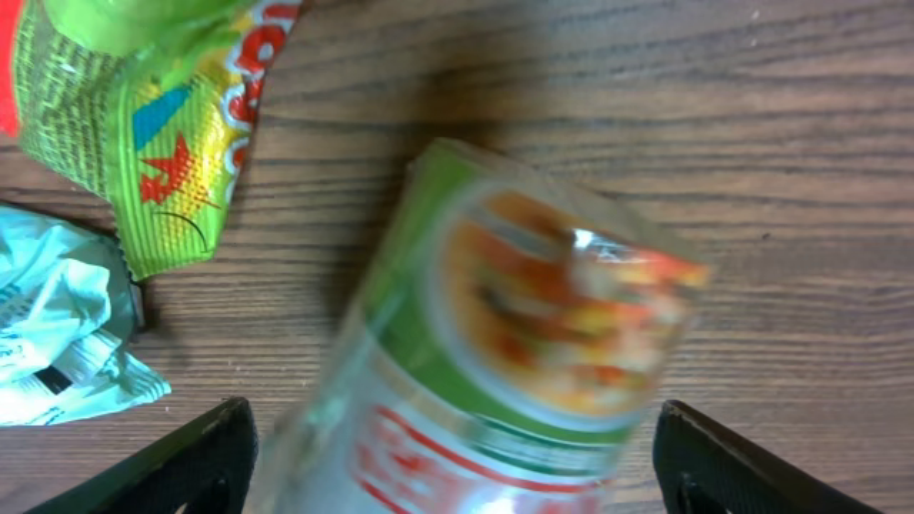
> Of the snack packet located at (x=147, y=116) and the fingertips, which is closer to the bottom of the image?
the fingertips
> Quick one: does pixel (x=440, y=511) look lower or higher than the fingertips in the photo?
lower
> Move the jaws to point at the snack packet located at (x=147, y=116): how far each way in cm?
8.0 left, 5.4 up
